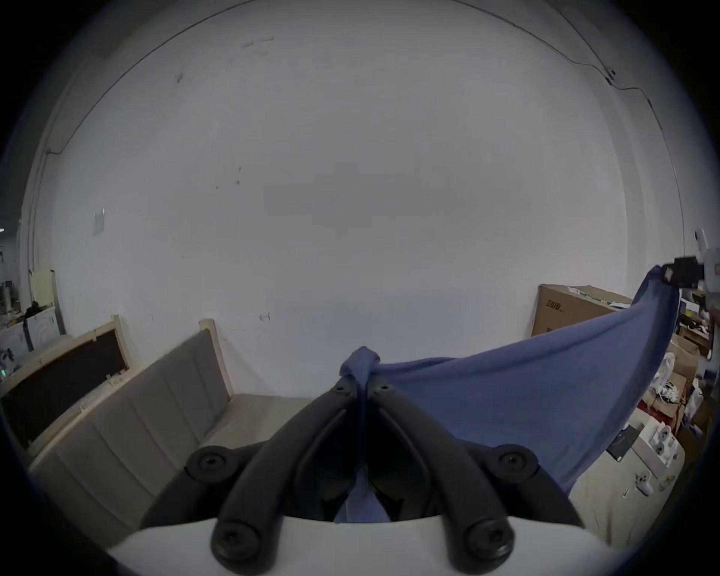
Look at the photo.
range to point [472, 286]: 80.4 cm
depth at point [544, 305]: 78.5 cm
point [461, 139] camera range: 67.7 cm
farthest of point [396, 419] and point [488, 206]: point [488, 206]
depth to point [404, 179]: 71.8 cm
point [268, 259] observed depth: 76.4 cm
